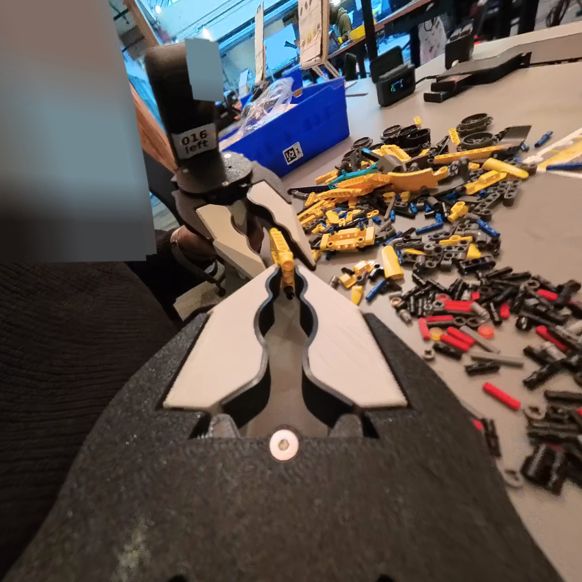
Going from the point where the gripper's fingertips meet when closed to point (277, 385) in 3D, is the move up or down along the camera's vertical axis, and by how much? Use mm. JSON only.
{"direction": "down", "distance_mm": 88}

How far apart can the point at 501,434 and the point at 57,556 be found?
0.17m

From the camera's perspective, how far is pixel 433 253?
0.20 metres

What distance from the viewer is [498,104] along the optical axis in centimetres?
36.2

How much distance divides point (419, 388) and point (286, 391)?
0.13 metres

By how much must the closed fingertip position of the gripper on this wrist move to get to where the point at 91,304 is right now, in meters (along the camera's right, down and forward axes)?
(-0.177, 0.026, 0.064)

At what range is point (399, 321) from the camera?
0.19 meters

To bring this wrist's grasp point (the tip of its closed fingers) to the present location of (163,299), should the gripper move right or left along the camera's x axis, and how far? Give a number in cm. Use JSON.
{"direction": "left", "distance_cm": 19.1}

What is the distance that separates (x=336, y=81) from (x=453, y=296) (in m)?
0.53

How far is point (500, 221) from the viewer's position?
0.695 feet

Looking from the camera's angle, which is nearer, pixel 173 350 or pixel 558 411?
pixel 173 350

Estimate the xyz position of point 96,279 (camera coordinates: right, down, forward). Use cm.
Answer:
(-18.6, -1.1, 23.5)

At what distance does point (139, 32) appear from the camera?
406.1 centimetres

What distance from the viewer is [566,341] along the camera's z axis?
0.13 meters

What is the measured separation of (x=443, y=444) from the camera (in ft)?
0.18

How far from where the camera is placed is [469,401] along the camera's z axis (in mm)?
135

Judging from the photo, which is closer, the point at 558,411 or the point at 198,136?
the point at 558,411

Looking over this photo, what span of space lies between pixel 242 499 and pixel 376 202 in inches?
12.45

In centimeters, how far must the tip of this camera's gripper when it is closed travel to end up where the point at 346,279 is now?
9.4

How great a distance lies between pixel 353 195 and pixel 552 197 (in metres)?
0.18

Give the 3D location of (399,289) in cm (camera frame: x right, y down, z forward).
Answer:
(9.0, -0.1, 20.3)

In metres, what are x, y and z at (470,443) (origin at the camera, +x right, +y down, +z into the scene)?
(0.042, 0.035, 0.056)

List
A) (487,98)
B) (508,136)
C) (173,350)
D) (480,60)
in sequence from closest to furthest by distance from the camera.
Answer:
1. (173,350)
2. (508,136)
3. (487,98)
4. (480,60)

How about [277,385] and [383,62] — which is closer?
[277,385]

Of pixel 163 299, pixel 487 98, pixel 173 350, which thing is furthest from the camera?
pixel 487 98

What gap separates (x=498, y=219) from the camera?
0.21 m

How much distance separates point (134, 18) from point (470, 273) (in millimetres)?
5840
